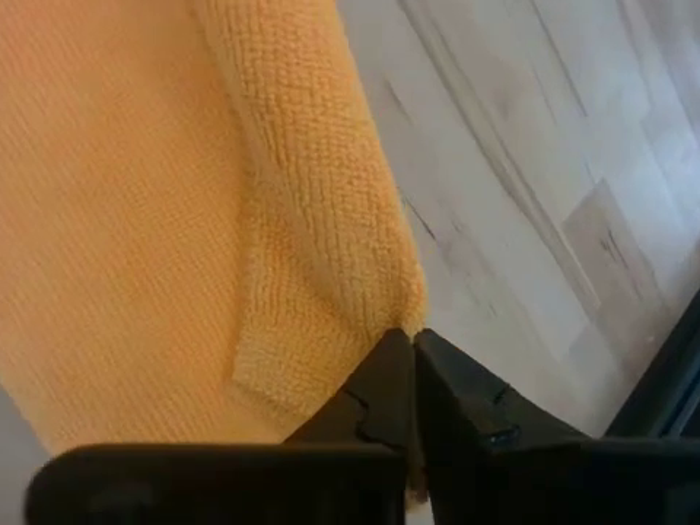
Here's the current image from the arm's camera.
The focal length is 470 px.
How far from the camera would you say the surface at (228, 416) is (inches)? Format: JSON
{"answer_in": 5.7}

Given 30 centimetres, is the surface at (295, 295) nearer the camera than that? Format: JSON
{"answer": true}

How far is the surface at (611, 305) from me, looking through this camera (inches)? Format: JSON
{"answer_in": 9.8}

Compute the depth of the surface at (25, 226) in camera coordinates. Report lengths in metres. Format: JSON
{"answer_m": 0.130}

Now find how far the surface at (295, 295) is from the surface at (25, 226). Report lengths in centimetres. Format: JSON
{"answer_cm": 7.6}

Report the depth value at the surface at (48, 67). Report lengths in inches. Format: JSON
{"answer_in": 5.2}

